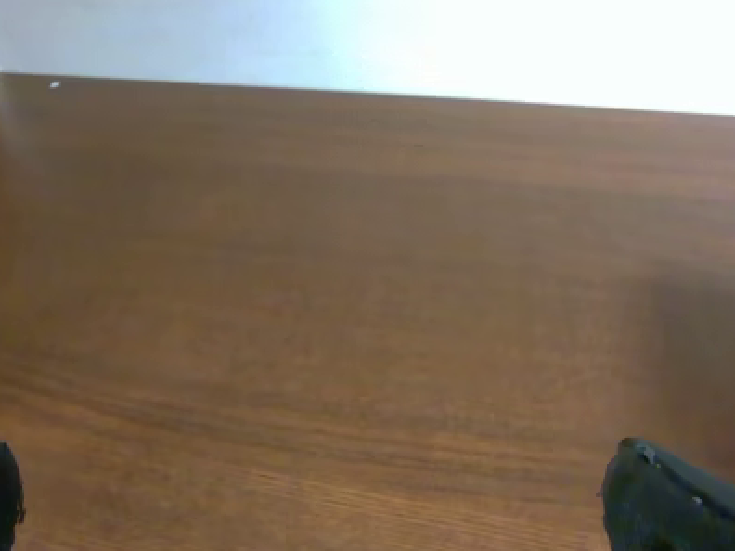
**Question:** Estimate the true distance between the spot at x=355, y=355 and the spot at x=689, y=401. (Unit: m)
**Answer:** 0.172

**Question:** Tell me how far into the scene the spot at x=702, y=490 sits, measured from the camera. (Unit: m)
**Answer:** 0.078

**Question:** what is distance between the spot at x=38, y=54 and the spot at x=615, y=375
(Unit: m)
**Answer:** 0.669

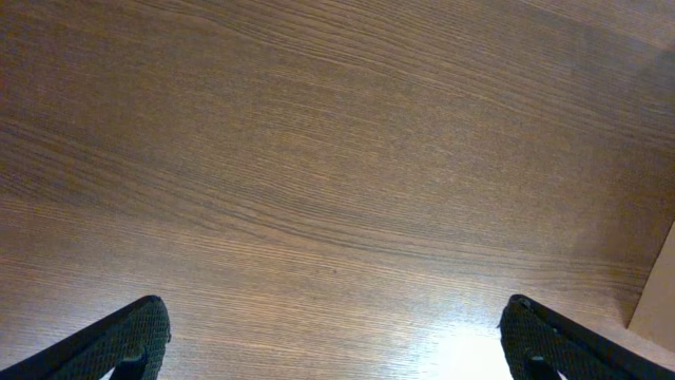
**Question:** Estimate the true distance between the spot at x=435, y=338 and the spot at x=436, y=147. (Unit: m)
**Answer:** 0.192

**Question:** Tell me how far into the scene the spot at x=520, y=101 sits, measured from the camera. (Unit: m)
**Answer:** 0.340

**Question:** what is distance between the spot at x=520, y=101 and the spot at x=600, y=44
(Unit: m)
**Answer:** 0.109

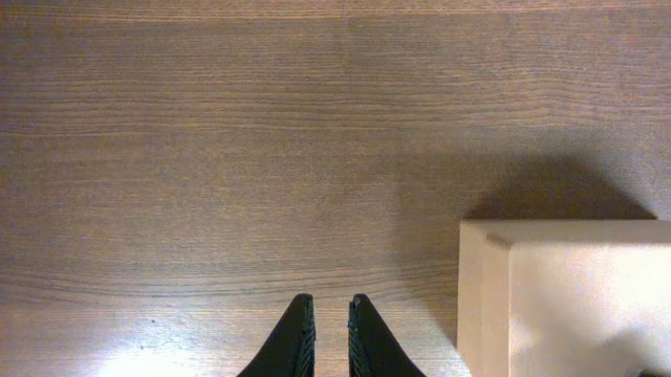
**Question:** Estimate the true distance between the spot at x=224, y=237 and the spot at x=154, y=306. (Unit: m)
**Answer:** 0.103

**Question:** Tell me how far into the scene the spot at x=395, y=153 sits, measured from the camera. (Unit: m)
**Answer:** 0.326

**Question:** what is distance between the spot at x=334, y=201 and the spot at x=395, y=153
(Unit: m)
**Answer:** 0.074

